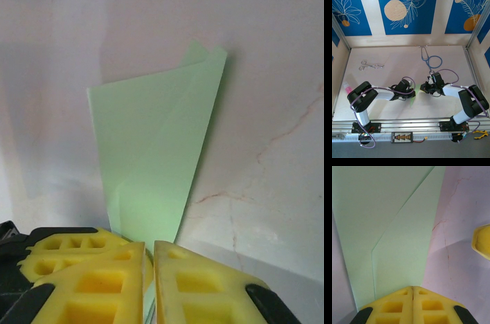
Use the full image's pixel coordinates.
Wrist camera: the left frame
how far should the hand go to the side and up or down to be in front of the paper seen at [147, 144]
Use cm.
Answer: 0.1 cm left, 1.9 cm up
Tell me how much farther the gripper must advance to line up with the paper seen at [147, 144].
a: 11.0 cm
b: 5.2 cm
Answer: b
